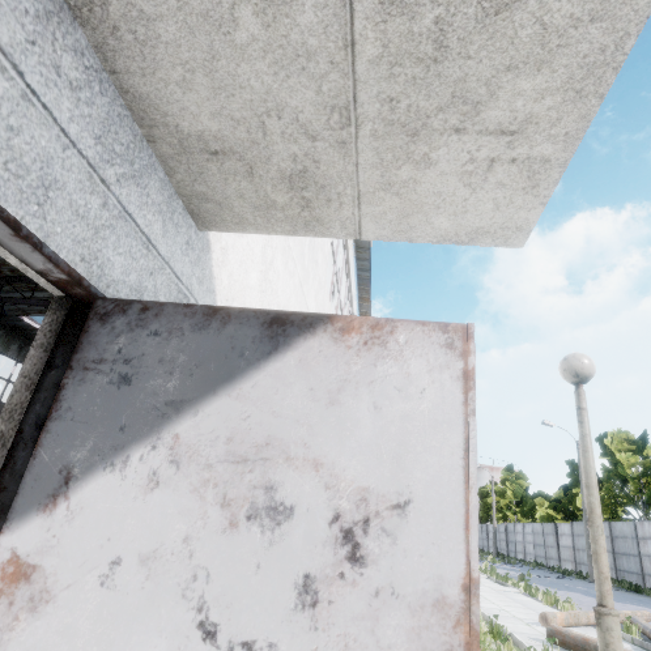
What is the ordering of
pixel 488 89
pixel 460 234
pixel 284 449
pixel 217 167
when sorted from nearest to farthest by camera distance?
pixel 284 449
pixel 488 89
pixel 217 167
pixel 460 234

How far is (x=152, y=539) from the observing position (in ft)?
3.38

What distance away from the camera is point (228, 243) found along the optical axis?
242 cm

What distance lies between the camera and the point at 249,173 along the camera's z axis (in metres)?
1.66

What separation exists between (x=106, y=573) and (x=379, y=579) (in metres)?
0.65

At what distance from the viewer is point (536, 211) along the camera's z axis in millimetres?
1616

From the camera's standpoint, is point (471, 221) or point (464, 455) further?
point (471, 221)

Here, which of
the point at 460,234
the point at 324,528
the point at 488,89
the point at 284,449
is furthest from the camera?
the point at 460,234

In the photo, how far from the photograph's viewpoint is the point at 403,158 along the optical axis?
1.49 m

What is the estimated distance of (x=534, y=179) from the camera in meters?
1.48

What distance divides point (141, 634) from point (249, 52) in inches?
59.8

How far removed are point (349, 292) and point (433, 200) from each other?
29.3 feet

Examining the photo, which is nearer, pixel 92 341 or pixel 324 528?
pixel 324 528

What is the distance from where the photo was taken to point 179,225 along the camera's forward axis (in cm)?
187

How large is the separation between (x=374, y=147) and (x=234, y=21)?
55 centimetres

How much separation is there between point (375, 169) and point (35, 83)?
3.34 feet

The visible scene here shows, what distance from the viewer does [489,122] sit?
1.31 meters

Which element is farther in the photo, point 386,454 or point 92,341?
point 92,341

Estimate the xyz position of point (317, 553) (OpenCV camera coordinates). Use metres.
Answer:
(-0.02, 0.54, 0.98)

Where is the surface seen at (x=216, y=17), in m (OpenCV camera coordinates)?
(-0.29, -0.82, 1.16)

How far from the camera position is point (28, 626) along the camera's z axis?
976 millimetres

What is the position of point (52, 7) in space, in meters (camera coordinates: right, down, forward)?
(-0.71, -0.83, 1.15)

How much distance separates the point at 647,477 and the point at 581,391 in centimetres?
3290
